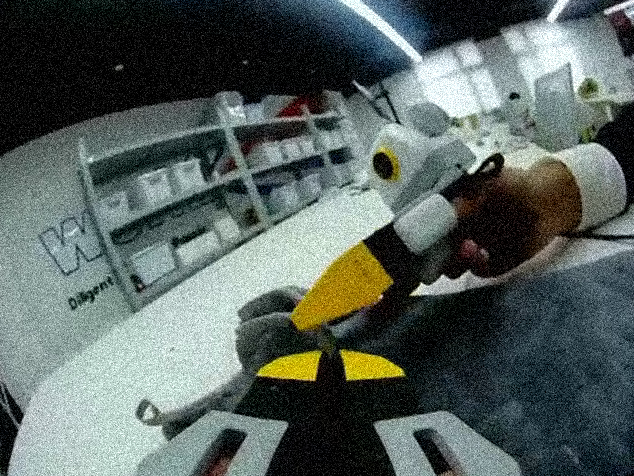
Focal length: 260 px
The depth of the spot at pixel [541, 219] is 0.13m.
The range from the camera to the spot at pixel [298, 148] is 3.41m.
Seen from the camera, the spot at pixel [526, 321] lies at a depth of 0.10m.
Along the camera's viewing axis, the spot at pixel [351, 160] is 4.68m out.
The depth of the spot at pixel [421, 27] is 3.38m.
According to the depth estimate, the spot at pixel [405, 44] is 3.55m from the camera.
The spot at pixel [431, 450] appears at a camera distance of 0.05m.
